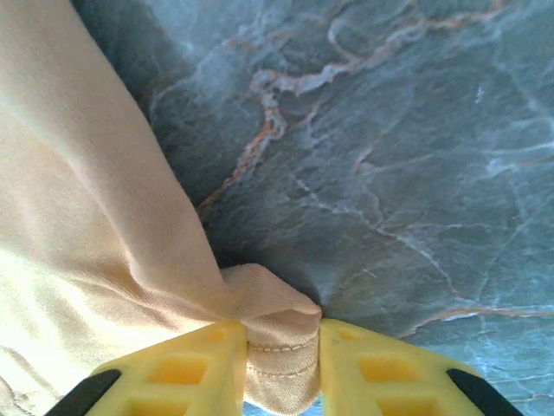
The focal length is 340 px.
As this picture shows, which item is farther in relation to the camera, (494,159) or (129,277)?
(129,277)

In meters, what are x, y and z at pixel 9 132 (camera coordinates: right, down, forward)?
(-0.053, -0.014, 0.066)

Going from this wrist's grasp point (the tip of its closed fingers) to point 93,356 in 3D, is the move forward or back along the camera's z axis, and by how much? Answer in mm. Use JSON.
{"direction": "forward", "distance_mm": 24}

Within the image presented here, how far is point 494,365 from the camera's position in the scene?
0.089 m

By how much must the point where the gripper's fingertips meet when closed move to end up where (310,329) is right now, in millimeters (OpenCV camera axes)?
(7, -5, -10)

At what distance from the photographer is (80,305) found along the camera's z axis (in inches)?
3.78

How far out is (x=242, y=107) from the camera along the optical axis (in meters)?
0.056

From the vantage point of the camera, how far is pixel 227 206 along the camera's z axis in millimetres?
71

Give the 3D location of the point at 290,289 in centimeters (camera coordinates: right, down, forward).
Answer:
(0.2, 2.0, 8.0)

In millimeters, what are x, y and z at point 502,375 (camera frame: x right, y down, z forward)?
(61, 47, 91)

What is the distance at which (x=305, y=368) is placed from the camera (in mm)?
88

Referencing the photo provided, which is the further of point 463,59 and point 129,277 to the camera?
point 129,277

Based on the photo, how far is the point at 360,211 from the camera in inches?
2.58

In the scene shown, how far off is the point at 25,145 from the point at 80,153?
0.69 inches

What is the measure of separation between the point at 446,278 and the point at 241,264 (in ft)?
0.151

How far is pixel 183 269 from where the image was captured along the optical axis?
71 mm

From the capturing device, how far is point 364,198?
64 millimetres

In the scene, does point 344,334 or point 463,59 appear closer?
point 463,59

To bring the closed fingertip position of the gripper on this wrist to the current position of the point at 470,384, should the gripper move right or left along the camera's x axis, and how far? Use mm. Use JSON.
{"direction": "right", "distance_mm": 33}

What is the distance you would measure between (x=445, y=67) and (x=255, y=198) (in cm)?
3.9

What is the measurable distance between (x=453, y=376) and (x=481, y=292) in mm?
21

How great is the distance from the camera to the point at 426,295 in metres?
0.077

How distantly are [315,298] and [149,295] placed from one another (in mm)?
41

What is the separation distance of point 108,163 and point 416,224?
0.191 ft

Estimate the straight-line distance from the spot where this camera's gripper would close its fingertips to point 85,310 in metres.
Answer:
0.057
